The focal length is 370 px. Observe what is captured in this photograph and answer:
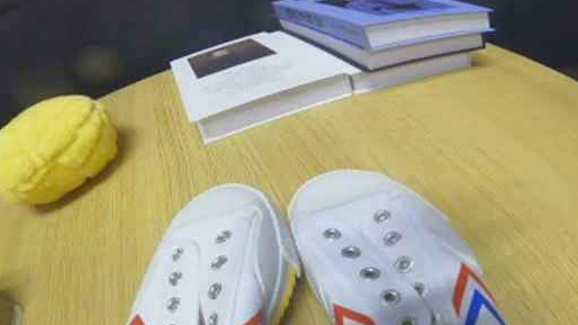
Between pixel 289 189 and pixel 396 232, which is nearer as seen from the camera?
pixel 396 232

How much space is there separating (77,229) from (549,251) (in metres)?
0.380

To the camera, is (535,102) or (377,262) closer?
(377,262)

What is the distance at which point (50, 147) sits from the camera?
29.2cm

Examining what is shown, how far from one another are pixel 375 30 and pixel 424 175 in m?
0.159

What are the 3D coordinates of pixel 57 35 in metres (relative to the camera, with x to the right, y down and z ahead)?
(-0.419, -0.304, 0.569)

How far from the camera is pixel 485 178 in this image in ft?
0.791

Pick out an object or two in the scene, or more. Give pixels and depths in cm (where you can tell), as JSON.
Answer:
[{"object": "white book", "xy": [260, 81], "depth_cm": 38.0}, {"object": "yellow plush toy", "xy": [54, 149], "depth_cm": 29.4}, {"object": "wooden table", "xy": [575, 177]}]

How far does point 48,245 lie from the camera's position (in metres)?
0.288

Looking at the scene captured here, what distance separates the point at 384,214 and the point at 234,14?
1.995 feet

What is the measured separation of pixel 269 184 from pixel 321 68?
170 millimetres

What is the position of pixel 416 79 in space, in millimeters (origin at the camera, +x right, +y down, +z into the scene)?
(136, -105, 369)

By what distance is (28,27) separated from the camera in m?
0.533

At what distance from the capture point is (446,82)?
13.93 inches

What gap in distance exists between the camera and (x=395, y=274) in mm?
156

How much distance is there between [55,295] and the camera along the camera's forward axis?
236mm

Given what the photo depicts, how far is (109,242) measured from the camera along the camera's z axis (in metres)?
0.271
